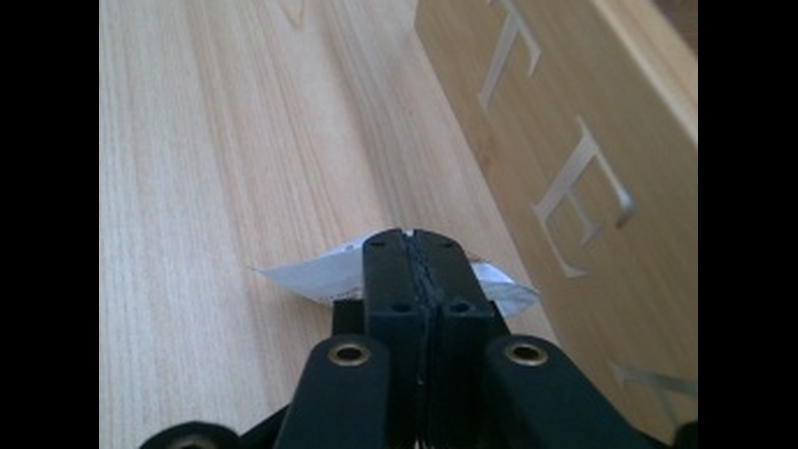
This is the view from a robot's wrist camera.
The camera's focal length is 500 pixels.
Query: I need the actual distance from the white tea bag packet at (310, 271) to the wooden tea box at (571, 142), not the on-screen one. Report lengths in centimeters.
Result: 7.1 cm.
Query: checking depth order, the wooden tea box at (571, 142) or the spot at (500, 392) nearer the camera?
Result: The spot at (500, 392).
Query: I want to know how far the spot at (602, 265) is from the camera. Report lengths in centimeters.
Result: 12.4 cm.
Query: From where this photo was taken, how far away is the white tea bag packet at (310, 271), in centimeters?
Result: 11.9 cm.
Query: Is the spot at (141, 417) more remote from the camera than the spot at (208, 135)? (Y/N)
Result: N.
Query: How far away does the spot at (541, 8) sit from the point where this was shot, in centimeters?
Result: 12.7 cm.
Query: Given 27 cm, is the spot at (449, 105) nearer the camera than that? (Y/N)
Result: Y.
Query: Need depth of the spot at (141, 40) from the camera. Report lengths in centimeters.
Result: 18.9 cm.
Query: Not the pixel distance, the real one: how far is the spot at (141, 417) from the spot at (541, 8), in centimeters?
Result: 14.4 cm.
